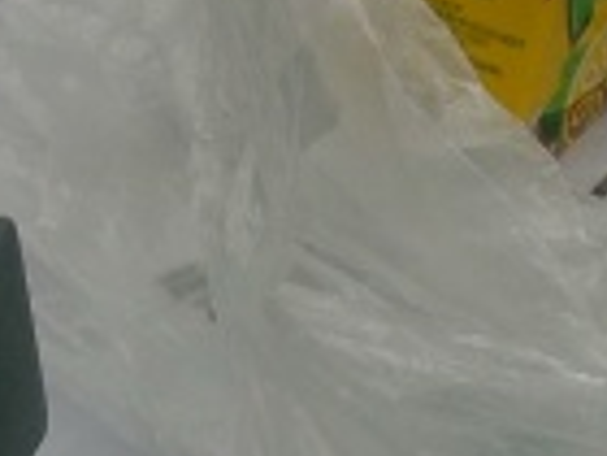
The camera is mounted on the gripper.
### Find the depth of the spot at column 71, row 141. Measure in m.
0.184 m or so.

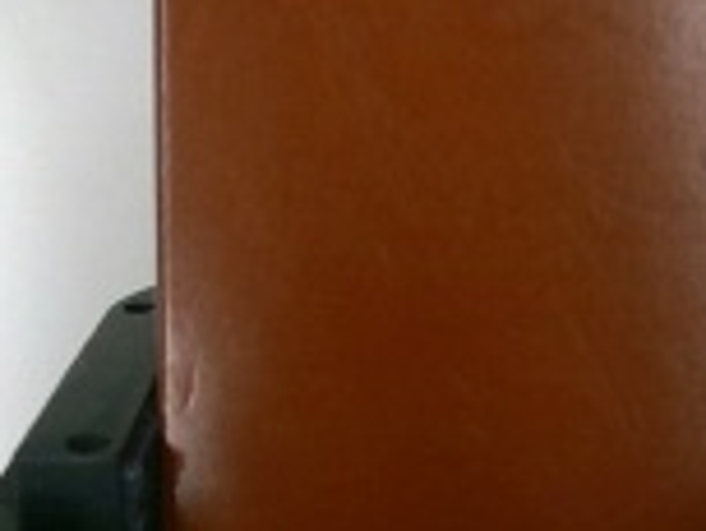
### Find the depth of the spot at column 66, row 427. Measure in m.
0.074 m or so.

